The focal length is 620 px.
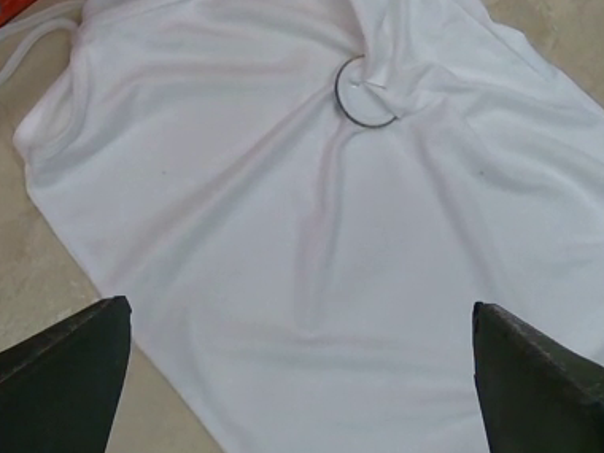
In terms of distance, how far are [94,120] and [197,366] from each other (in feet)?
0.47

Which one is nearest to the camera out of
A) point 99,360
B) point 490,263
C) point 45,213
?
point 99,360

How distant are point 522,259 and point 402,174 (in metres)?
0.09

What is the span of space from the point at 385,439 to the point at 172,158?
194mm

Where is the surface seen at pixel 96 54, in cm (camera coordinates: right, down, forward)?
(-11.2, -9.4, 34.0)

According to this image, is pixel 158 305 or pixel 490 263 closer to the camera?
pixel 158 305

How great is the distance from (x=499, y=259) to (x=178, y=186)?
190 millimetres

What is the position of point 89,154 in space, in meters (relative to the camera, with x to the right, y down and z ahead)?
(-0.115, -0.039, 0.340)

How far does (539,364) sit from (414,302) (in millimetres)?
255

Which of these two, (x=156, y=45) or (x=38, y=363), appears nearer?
(x=38, y=363)

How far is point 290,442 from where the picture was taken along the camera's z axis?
33.4 centimetres

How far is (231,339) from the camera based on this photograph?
339 mm

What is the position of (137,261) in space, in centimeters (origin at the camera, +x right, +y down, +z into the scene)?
(-8.8, 1.9, 33.9)

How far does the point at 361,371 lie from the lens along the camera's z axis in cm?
34.4

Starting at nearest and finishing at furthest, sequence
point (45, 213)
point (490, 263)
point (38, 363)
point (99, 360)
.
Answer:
point (38, 363), point (99, 360), point (45, 213), point (490, 263)

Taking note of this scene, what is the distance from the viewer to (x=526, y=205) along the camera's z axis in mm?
367

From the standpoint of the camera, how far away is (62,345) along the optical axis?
0.11m

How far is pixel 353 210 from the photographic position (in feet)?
1.17

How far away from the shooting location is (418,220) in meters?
0.36

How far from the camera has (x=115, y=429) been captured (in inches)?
12.98

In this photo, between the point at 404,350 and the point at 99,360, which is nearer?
the point at 99,360

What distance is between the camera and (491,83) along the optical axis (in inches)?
14.74

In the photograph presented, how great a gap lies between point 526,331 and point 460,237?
0.819ft
